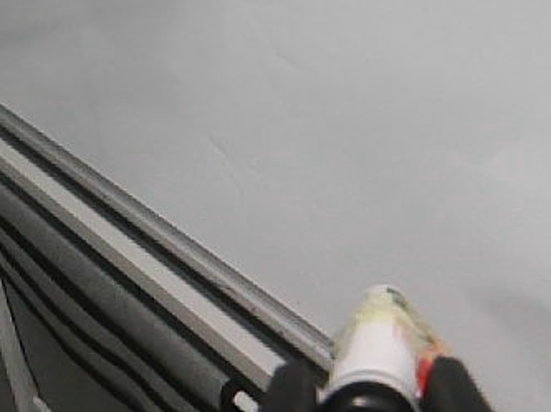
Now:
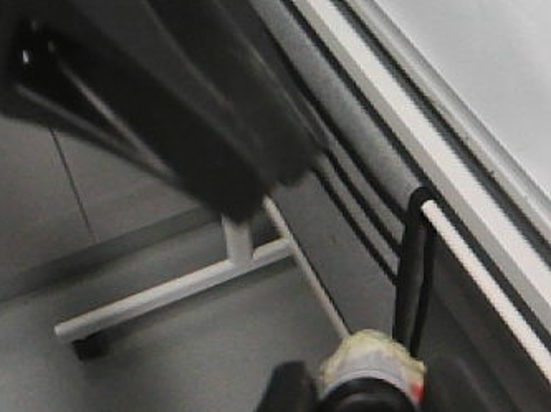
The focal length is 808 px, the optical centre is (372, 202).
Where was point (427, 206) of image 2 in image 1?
[238, 397]
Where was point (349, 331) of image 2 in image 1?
out of view
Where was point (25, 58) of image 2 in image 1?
out of view
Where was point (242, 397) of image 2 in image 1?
out of view
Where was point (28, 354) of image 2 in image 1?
out of view
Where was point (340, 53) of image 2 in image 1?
[129, 272]
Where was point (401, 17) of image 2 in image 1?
[174, 218]
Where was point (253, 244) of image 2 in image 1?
out of view
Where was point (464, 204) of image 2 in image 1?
[266, 377]
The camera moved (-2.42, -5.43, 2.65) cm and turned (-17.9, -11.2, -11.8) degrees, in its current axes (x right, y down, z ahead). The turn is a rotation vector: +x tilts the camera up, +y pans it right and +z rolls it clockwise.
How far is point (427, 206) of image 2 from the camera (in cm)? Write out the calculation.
In image 1: (238, 397)
Lens distortion: small
Without the rotation = (238, 397) rotated by (17.9, 11.2, 11.8) degrees = (389, 127)
Parallax in y = 127 - 206 = -79 px
Pixels from centre = 127 - 202 = -75 px
Depth = (focal length * move down - pixels from centre * move ahead) / parallax = (808 * (-5.43) - (-75) * 2.65) / (-79) = (-4387.44 - (-198.75)) / (-79) = -4188.69 / (-79) = 53.0 cm
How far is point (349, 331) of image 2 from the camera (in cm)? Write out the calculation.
In image 1: out of view, so can't triangulate
Depth ≈ 79.5 cm
